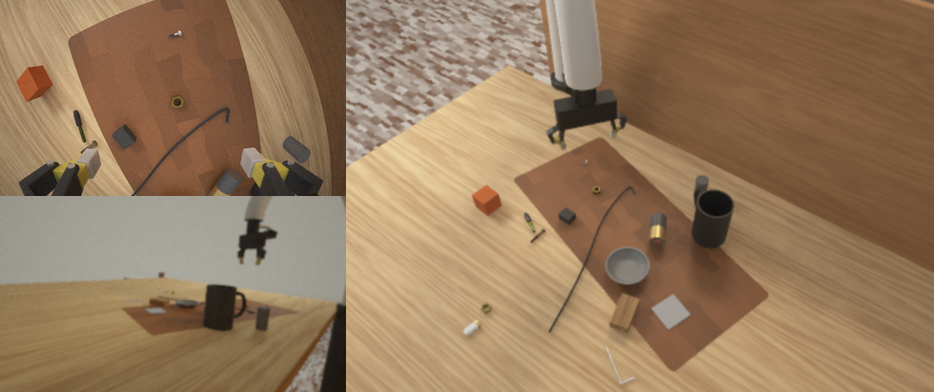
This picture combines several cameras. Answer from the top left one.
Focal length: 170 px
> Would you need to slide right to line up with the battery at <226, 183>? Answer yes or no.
Yes.
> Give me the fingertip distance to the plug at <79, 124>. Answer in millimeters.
That's about 203 mm.
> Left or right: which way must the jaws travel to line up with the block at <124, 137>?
Left, no doubt.
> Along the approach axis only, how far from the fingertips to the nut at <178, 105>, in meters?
Still 0.143 m.
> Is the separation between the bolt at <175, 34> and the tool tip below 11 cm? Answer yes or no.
No.
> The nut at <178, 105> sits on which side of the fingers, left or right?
Right, that's it.
